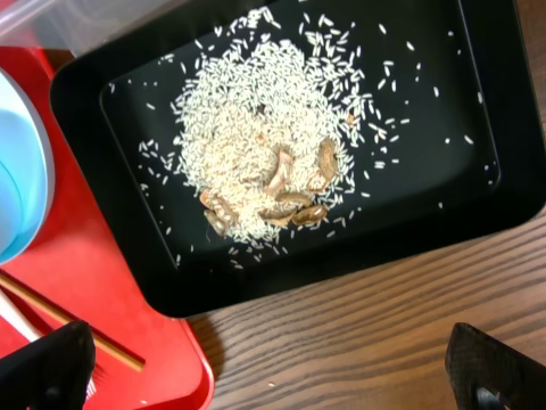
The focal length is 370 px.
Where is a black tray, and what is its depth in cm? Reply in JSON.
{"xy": [461, 191], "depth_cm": 25.0}
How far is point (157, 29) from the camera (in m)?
0.223
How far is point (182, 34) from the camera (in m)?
0.238
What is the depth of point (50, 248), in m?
0.315
